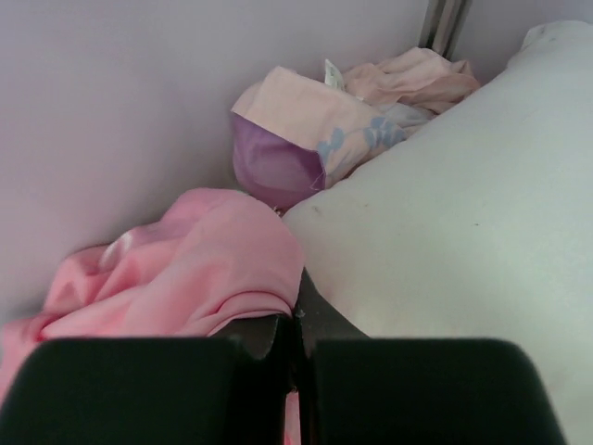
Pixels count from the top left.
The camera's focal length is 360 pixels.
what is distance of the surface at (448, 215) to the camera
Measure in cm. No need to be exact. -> 20cm
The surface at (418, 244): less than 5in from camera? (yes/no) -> No
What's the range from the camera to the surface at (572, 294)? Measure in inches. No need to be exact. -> 7in
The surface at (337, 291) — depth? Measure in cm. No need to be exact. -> 19cm
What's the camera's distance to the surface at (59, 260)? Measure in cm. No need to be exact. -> 34cm
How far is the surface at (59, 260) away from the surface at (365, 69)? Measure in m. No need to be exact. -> 0.35m
